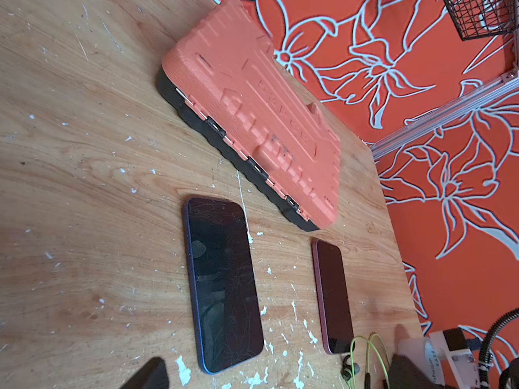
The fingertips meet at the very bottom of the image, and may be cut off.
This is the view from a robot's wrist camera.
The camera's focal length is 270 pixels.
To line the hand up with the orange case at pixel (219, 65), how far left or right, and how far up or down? 5.7 centimeters left and 9.3 centimeters up.
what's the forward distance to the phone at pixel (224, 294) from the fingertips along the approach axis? Roughly 13.4 centimeters.
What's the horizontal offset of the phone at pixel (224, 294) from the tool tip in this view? 4.8 centimeters left.
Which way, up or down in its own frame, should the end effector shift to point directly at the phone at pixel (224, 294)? Down.
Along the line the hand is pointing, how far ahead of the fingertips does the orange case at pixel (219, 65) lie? Roughly 24.7 centimeters.
